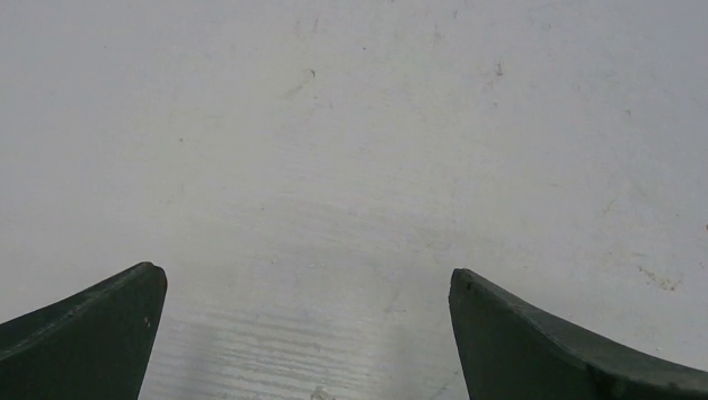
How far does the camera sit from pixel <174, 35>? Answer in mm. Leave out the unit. 253
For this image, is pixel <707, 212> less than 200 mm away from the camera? No.
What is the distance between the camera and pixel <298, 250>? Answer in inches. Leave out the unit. 8.1
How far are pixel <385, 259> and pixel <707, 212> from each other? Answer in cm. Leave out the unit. 15.4
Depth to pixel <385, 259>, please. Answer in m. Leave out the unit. 0.208
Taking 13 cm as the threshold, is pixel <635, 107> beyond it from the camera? Yes.
